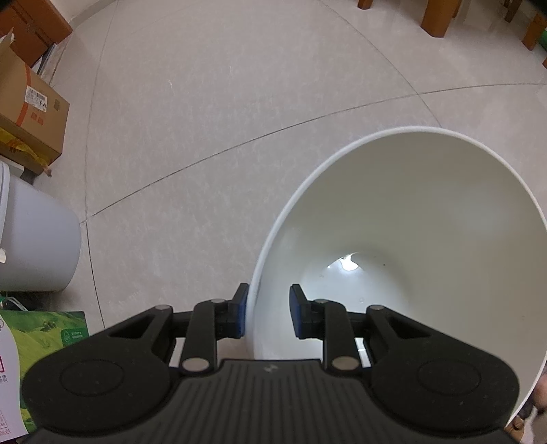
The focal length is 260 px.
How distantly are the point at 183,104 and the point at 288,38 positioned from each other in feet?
1.052

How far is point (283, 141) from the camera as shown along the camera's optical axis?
45.0 cm

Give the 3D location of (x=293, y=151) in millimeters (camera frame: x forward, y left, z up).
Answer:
(444, -39, 143)

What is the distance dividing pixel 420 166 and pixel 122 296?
19.59 inches

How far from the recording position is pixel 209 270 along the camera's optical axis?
1.348ft

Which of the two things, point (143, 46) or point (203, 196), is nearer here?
point (203, 196)

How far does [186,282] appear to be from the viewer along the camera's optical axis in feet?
1.346

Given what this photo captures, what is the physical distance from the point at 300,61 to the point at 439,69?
37.6 cm

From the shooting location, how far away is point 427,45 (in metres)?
0.484

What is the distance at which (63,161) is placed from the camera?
0.521 metres

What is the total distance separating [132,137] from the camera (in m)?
0.496

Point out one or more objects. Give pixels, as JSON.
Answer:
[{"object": "cardboard box", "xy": [30, 113]}, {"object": "white bucket", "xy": [37, 239]}, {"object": "white bin", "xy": [427, 222]}, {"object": "green package", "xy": [44, 337]}]

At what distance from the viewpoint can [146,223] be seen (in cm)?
44.2

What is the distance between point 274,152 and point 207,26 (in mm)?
531

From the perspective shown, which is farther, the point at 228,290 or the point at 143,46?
the point at 143,46

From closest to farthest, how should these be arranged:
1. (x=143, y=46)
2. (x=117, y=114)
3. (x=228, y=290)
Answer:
(x=228, y=290)
(x=117, y=114)
(x=143, y=46)

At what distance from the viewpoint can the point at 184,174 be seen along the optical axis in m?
0.456

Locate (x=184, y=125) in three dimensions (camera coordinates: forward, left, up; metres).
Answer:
(0.483, 0.183, 0.221)
